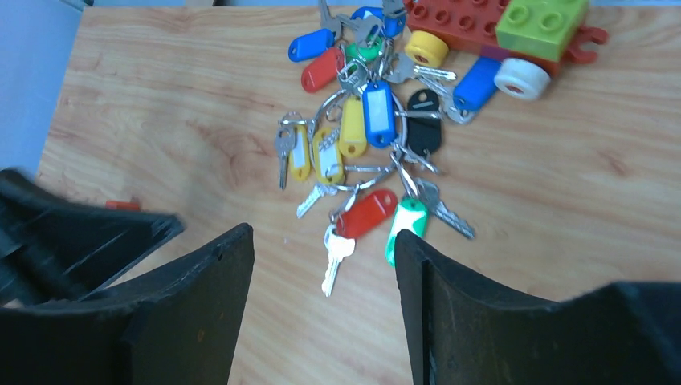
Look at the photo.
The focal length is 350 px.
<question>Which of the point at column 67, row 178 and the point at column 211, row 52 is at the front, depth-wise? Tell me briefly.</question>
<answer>Looks like the point at column 211, row 52.</answer>
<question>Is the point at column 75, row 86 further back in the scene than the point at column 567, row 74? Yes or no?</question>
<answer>Yes.</answer>
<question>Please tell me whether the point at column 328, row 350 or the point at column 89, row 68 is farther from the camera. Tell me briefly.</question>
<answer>The point at column 89, row 68 is more distant.</answer>
